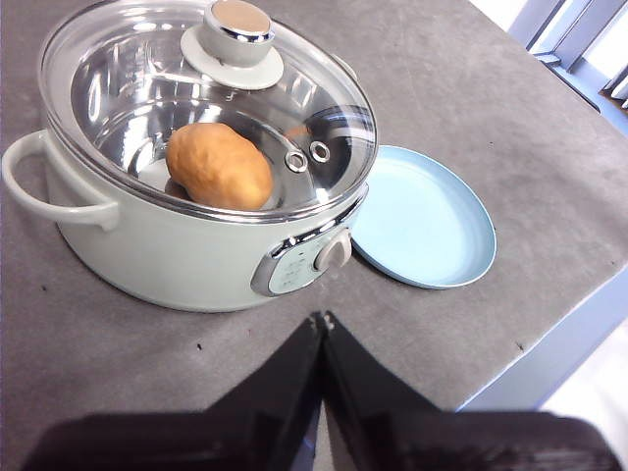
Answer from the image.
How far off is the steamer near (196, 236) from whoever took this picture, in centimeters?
26.7

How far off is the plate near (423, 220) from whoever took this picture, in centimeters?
51.5

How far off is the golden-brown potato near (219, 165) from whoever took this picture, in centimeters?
33.0

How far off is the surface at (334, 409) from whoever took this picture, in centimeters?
10.0

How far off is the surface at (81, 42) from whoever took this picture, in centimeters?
30.7

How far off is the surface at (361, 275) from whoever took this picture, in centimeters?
44.2

